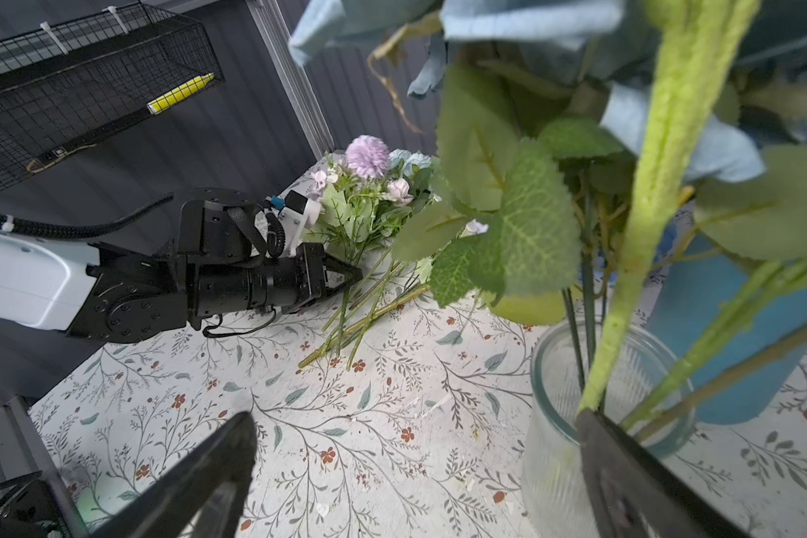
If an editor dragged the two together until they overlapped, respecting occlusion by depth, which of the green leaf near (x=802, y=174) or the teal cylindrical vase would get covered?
The teal cylindrical vase.

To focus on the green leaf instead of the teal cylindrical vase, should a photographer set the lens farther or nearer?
Nearer.

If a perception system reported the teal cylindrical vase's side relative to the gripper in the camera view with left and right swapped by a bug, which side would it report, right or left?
Left.

